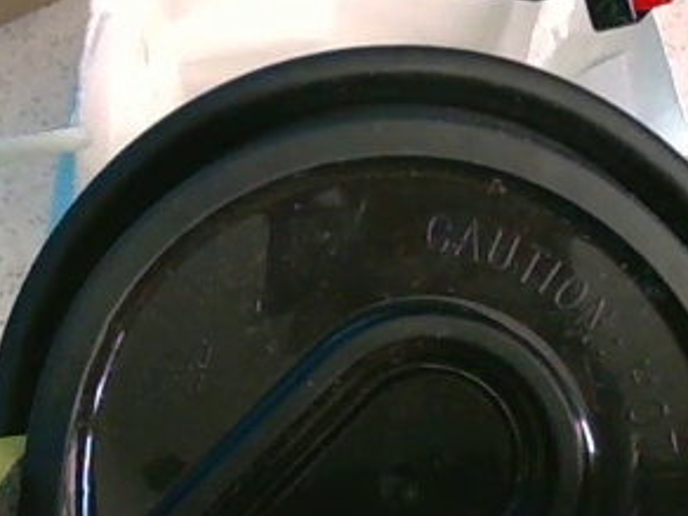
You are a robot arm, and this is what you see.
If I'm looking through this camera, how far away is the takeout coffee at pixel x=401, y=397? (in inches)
roughly 3.5 inches

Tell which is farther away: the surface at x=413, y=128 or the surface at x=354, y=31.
the surface at x=354, y=31

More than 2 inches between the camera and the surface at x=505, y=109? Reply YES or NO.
YES

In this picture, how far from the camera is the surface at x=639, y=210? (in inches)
roughly 3.4 inches

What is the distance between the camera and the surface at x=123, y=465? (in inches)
roughly 3.6 inches

